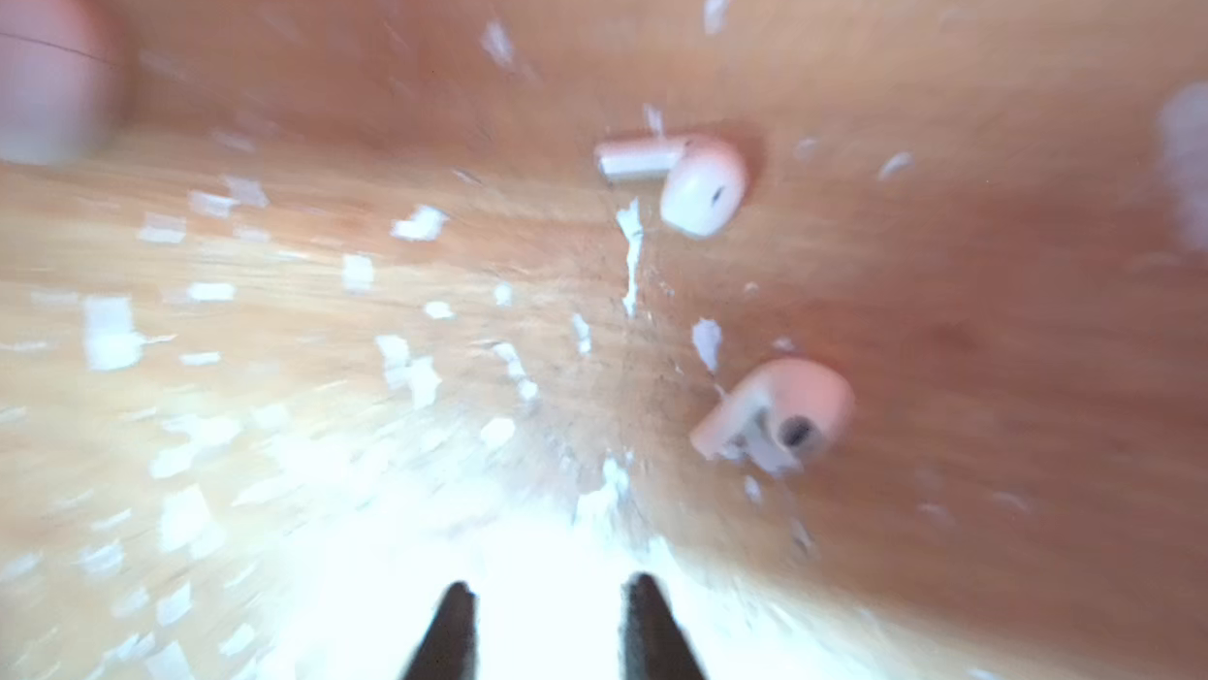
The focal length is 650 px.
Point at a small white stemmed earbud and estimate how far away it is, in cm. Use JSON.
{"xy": [706, 182], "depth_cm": 13.4}
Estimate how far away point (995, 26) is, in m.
0.130
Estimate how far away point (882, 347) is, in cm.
13.2
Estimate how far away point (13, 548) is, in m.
0.198
